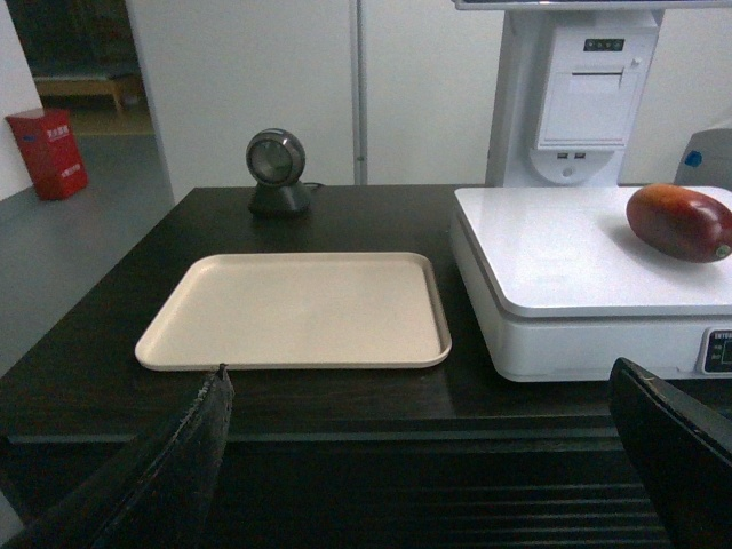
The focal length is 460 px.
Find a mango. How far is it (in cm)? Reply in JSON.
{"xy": [681, 223], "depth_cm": 38.7}
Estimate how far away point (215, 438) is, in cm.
9.1
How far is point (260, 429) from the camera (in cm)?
37.2
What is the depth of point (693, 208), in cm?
38.7
